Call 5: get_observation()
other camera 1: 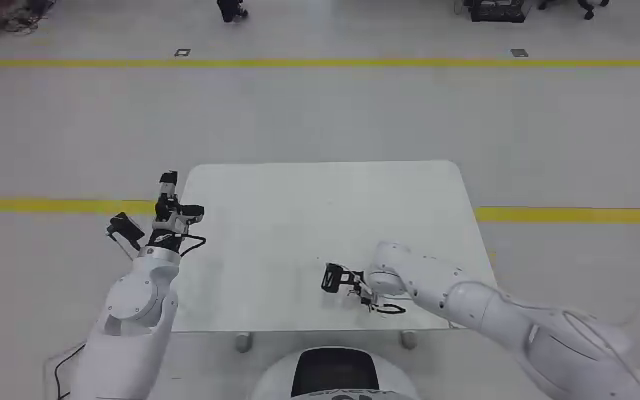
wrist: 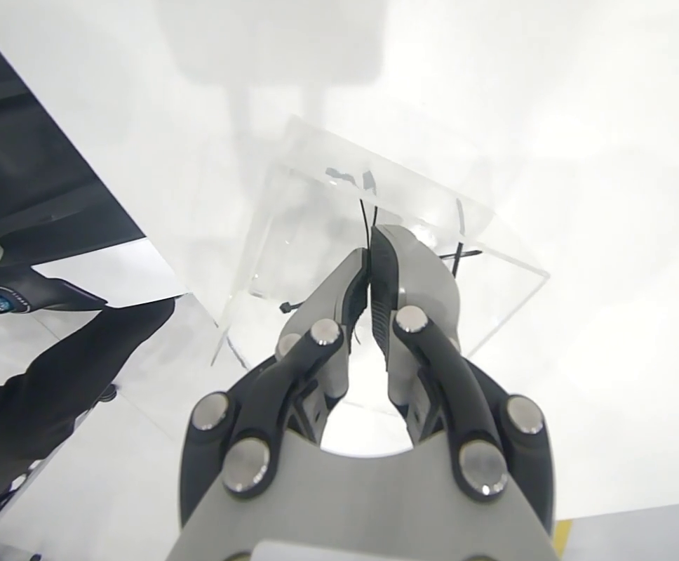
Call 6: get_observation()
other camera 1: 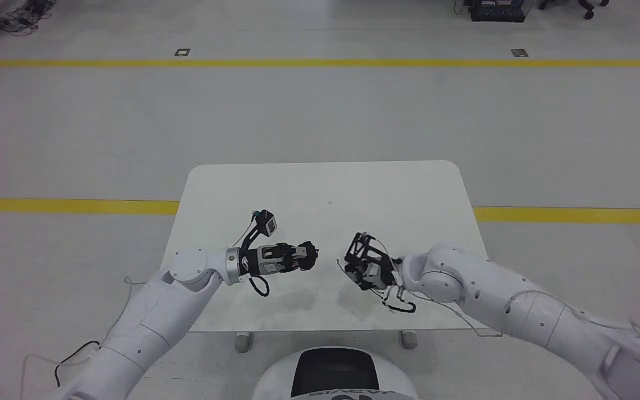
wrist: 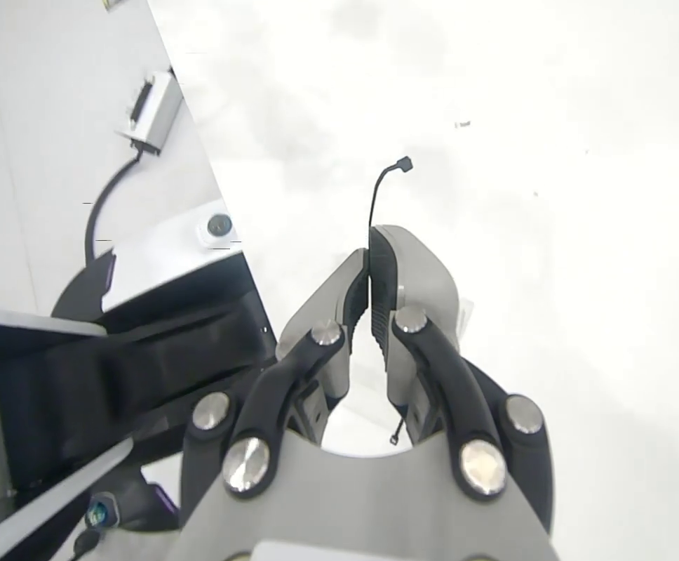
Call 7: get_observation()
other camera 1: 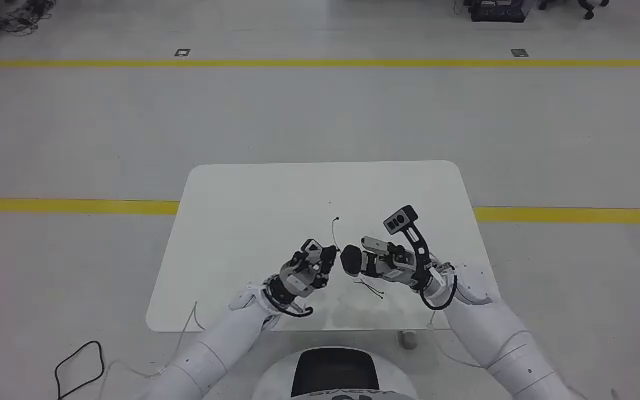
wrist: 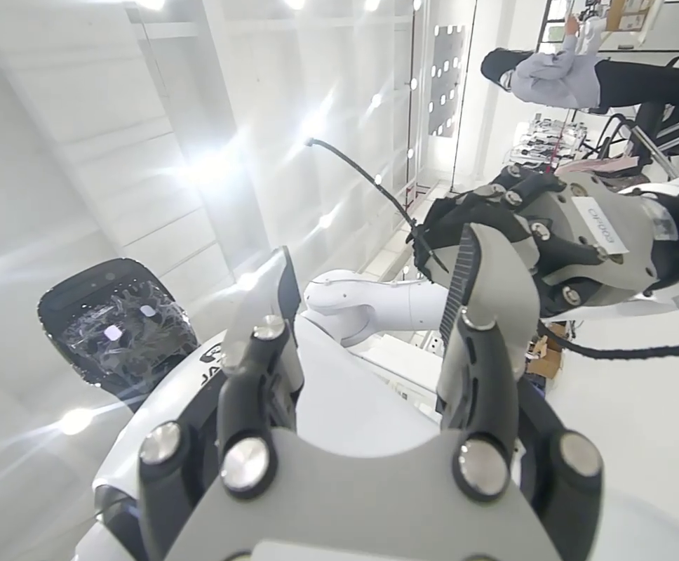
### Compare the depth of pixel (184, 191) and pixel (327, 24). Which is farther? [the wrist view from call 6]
Pixel (184, 191)

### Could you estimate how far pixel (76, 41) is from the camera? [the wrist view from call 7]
2.900 metres

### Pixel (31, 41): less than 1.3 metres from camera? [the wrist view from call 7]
No

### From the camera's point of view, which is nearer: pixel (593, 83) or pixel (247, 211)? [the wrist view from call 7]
Pixel (593, 83)

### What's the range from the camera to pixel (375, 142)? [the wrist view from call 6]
0.246 metres

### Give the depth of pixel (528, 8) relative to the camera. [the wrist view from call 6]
0.212 metres

